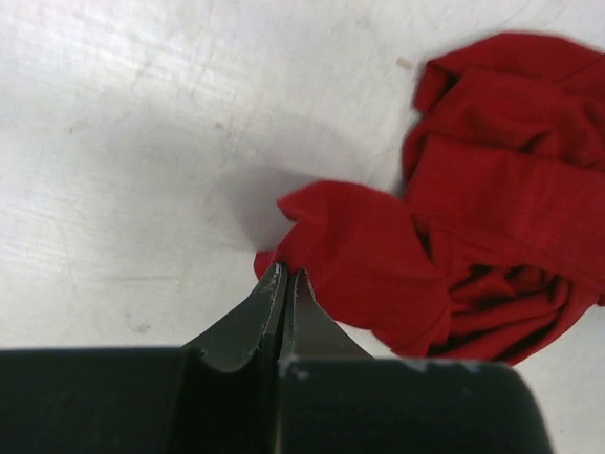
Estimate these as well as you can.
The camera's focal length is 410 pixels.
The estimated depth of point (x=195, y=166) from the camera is 23.6 centimetres.
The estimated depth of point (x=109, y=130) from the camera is 21.6 centimetres.
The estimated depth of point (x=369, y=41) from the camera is 24.9 centimetres.
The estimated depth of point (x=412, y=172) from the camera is 28.2 centimetres.
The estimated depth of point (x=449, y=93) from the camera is 26.5 centimetres.
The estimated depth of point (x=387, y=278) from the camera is 28.5 centimetres.
